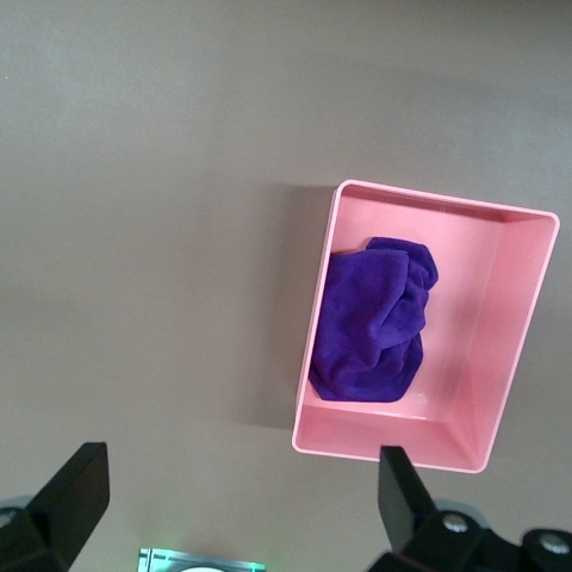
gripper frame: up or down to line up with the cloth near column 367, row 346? down
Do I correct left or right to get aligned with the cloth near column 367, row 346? right
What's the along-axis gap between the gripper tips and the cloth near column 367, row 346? 0.422m
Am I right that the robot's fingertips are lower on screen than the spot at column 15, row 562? no
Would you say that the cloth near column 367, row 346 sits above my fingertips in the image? yes
